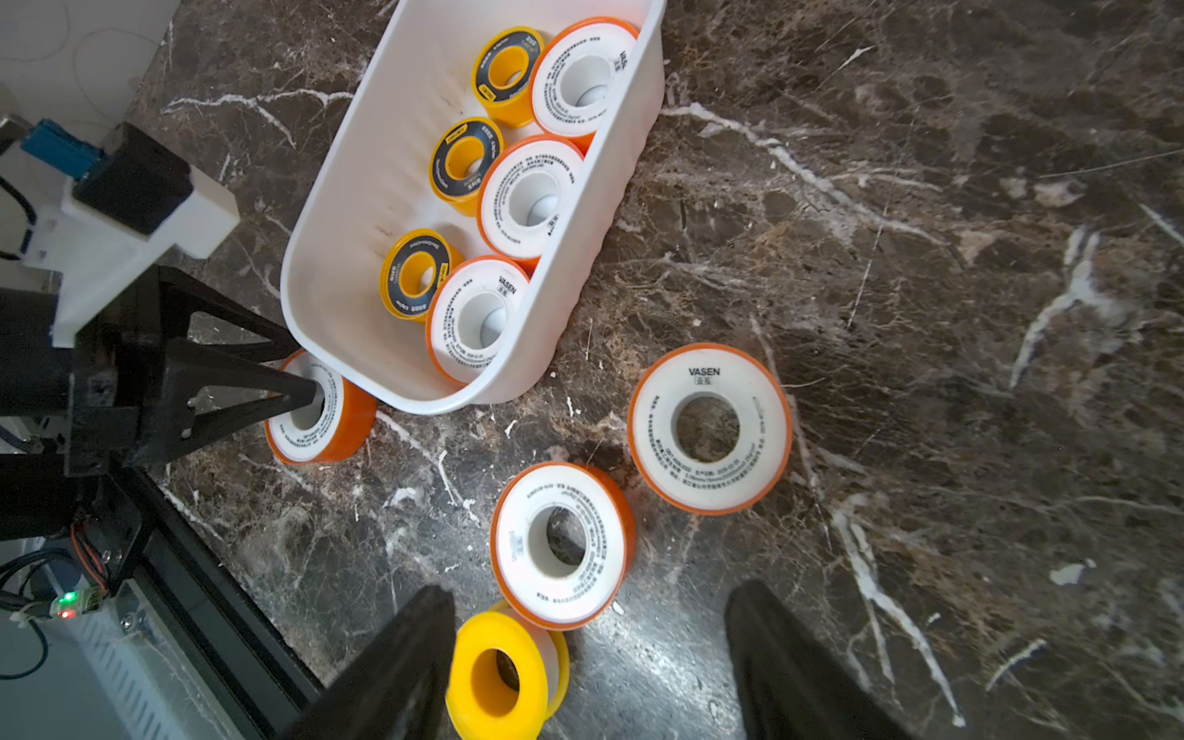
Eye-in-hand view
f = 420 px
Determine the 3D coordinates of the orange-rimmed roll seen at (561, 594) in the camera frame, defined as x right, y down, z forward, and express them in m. (-0.013, 0.100, 0.196)
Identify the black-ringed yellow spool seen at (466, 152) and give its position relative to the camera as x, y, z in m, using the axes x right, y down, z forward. (-0.081, -0.132, 0.273)
